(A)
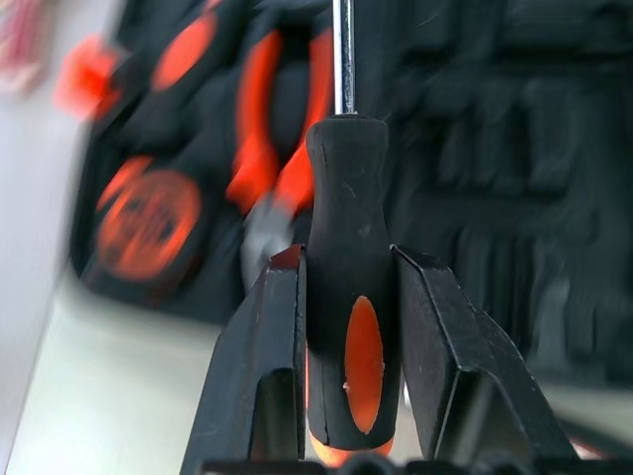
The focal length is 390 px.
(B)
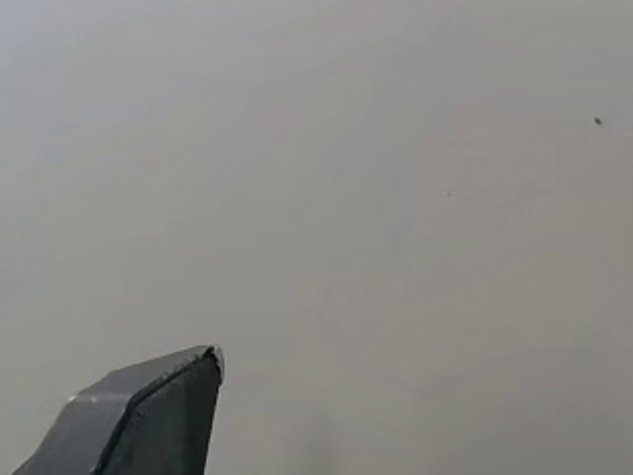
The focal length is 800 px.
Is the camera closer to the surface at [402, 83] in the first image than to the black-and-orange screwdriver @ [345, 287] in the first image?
no
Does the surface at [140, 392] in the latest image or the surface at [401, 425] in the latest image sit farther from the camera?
the surface at [401, 425] in the latest image
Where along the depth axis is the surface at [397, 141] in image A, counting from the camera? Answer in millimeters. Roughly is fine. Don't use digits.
one hundred eighty millimetres
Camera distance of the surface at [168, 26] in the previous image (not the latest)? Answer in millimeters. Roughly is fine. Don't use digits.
two hundred eight millimetres
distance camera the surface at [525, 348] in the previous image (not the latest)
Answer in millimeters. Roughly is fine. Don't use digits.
one hundred fifty-three millimetres
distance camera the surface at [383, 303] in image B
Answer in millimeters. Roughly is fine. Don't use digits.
one hundred sixty-nine millimetres
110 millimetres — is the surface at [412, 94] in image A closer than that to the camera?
no
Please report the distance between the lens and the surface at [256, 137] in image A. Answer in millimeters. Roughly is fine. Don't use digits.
one hundred eighty-one millimetres
